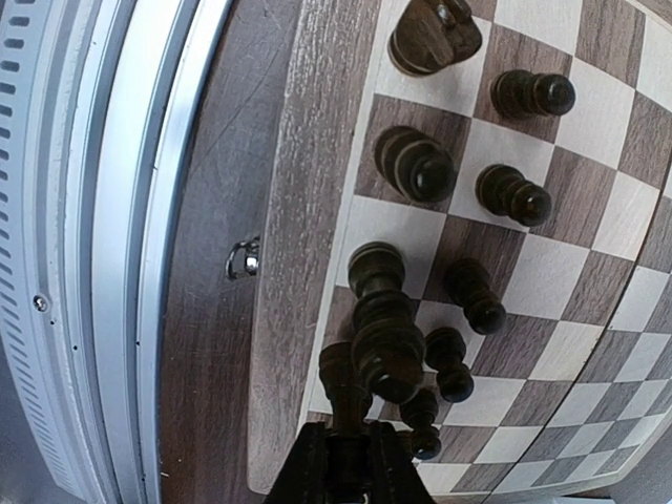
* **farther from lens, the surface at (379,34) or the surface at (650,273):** the surface at (650,273)
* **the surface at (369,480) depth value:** 7.8 cm
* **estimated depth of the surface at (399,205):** 10.5 cm
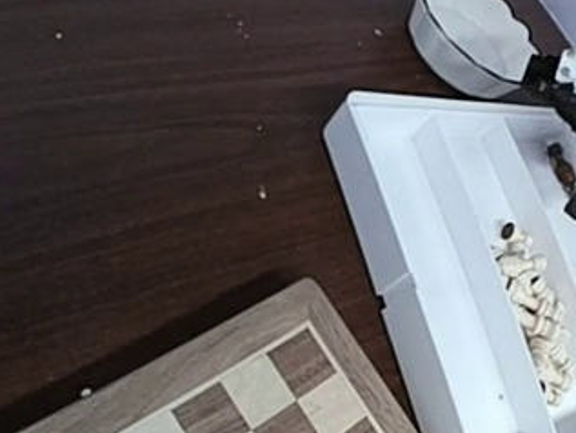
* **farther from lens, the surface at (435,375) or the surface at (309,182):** the surface at (309,182)
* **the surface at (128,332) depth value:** 31.6 cm
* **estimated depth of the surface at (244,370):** 30.7 cm
